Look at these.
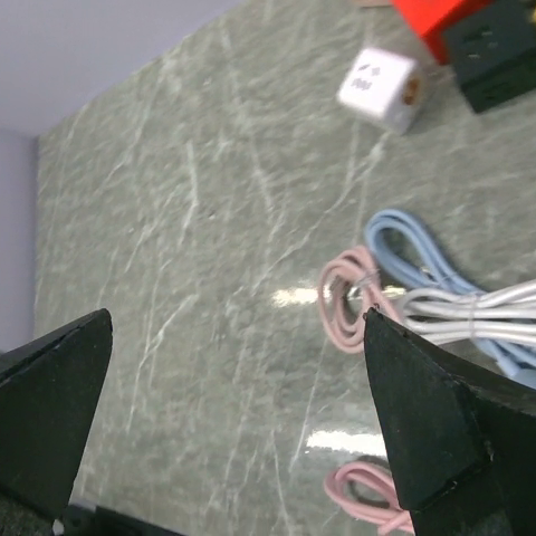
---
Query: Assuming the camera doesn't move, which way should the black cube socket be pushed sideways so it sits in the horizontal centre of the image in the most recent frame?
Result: Left.
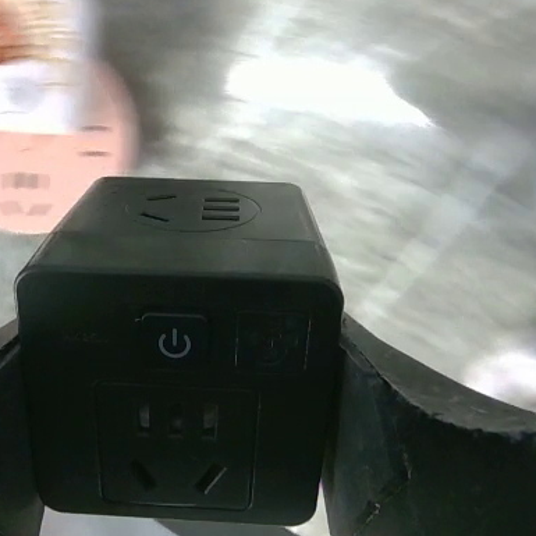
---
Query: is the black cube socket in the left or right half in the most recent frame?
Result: Left.
